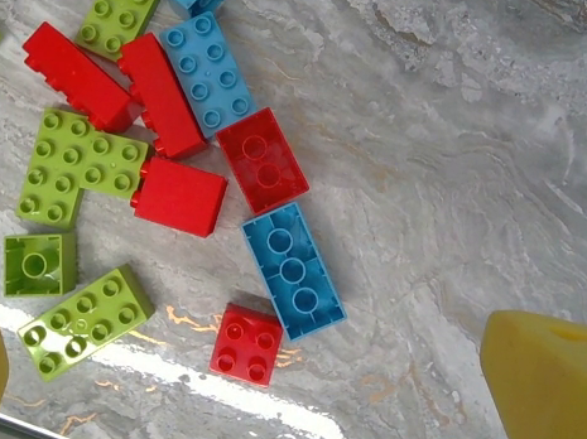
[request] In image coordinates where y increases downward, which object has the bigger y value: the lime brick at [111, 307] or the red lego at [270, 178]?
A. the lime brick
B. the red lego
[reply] A. the lime brick
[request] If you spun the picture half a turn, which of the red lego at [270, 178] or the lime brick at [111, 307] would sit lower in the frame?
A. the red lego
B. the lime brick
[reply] A. the red lego
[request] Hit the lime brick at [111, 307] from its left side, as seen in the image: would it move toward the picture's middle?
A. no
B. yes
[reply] B. yes
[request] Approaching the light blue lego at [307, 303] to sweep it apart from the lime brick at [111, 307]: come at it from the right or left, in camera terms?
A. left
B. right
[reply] A. left
